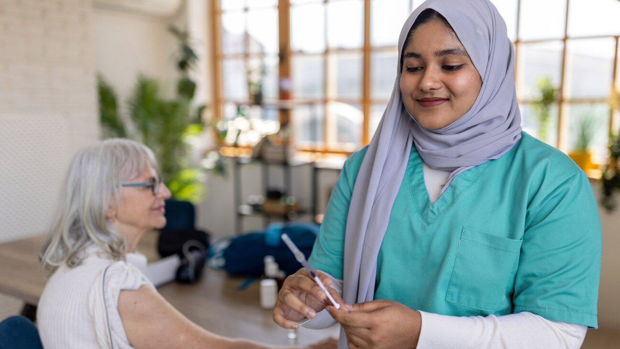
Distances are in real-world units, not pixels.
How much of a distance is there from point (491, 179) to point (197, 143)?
4.97 metres

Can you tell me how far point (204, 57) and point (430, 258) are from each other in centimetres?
521

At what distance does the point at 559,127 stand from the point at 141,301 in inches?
145

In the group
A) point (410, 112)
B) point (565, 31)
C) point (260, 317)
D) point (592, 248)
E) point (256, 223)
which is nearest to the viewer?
point (592, 248)

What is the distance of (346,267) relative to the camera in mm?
1281

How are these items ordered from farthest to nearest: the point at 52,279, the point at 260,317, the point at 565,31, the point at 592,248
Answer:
1. the point at 565,31
2. the point at 260,317
3. the point at 52,279
4. the point at 592,248

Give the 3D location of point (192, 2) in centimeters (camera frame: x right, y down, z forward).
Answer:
(-130, -190, 561)

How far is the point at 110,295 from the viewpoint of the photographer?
1.41 meters

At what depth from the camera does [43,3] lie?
386 centimetres

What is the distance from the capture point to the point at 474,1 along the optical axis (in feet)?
3.62

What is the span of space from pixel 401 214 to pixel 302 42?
4317mm

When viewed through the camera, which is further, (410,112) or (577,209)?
(410,112)

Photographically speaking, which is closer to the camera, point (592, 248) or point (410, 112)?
point (592, 248)

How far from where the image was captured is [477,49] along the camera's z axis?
1.08 meters

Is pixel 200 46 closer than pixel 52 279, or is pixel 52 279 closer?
pixel 52 279

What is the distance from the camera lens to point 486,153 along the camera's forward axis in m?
1.11

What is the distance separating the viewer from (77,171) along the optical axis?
1604 mm

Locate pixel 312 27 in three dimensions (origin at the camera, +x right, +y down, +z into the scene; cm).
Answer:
(2, -150, 516)

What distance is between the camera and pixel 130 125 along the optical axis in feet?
17.6

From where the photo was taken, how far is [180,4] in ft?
18.4

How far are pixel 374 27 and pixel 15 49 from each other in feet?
9.90

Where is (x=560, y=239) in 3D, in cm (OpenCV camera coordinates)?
(49, 13, 99)

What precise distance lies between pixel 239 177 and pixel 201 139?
2.38ft
